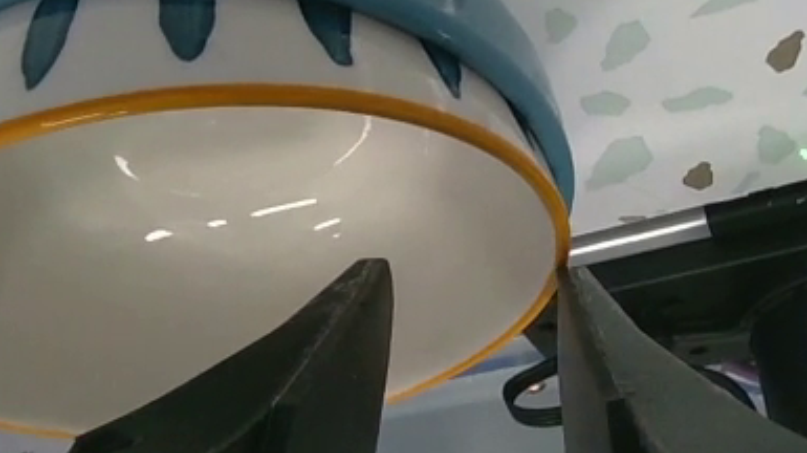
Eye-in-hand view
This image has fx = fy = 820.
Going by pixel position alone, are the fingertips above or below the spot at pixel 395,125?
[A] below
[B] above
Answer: [A] below
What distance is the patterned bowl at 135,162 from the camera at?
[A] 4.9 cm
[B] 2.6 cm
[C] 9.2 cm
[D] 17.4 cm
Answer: [D] 17.4 cm
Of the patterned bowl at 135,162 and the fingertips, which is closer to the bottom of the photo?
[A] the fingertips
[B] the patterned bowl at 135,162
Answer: [A] the fingertips
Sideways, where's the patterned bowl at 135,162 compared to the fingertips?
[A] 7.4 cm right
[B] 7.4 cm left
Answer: [B] 7.4 cm left
